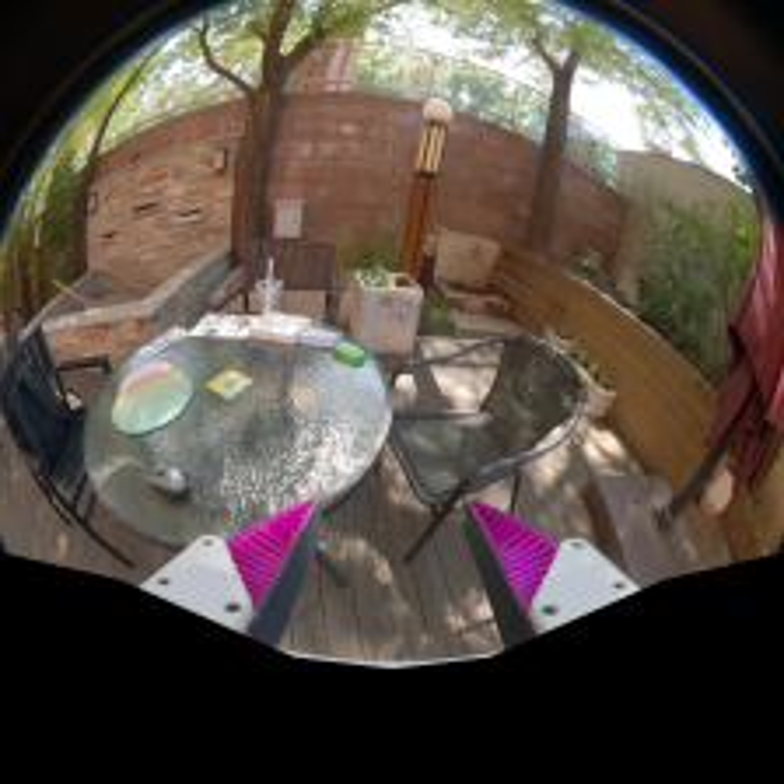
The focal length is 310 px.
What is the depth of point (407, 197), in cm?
312.4
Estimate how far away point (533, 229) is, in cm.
293.5
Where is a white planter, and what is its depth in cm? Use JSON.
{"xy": [386, 320], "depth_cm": 211.6}
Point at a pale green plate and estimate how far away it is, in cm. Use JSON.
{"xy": [152, 404], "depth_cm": 52.3}
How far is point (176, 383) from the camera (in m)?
0.593
